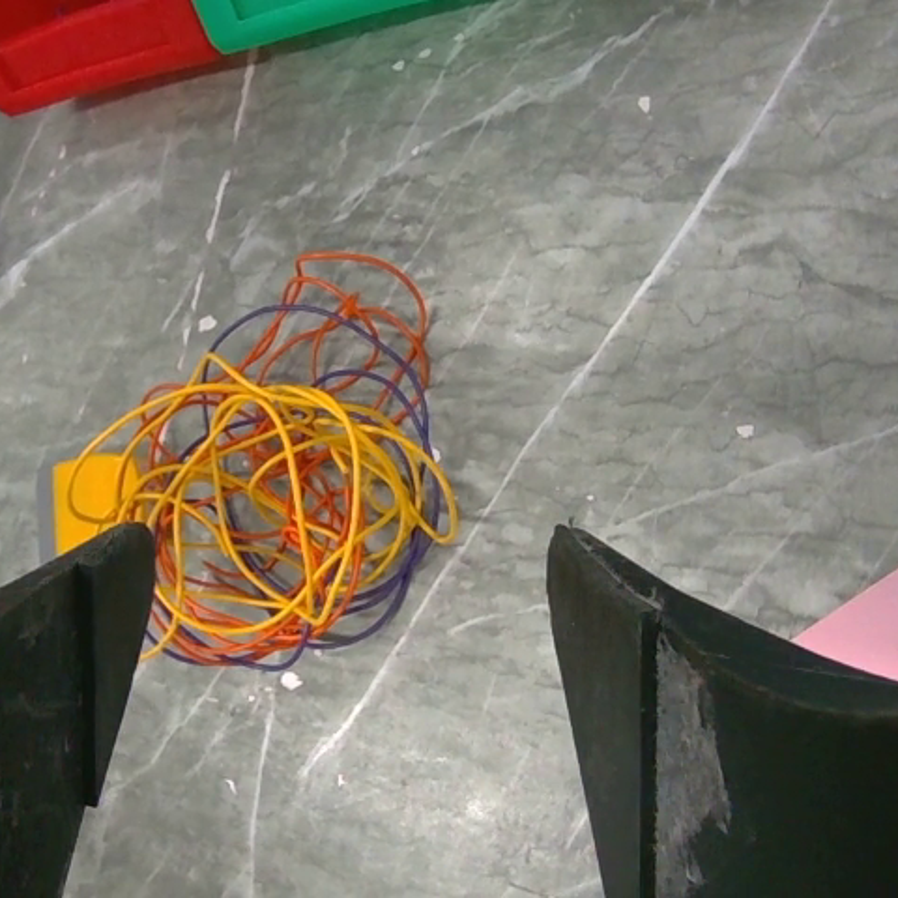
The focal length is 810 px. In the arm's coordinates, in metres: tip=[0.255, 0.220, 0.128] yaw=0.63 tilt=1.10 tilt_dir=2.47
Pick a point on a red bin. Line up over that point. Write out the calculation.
Red bin: at (47, 51)
Spot straight below the gripper: (537, 559)
Error right in the image: about -0.184 m
Error up in the image: about 0.203 m
Image right, in the arm's axes = (cos(yaw), sin(yaw)) = (cos(0.63), sin(0.63)) = (0.808, 0.589)
Image up, in the arm's axes = (-sin(yaw), cos(yaw)) = (-0.589, 0.808)
Move = error right * image right + error up * image up = -0.184 * (0.808, 0.589) + 0.203 * (-0.589, 0.808) = (-0.268, 0.056) m
Goal = tip + move = (0.255, 0.220) + (-0.268, 0.056) = (-0.013, 0.276) m
Length of the move = sqrt((-0.268)^2 + 0.056^2) = 0.274 m
Lined up to begin with (within 0.02 m)? 0.274 >= 0.02, so no
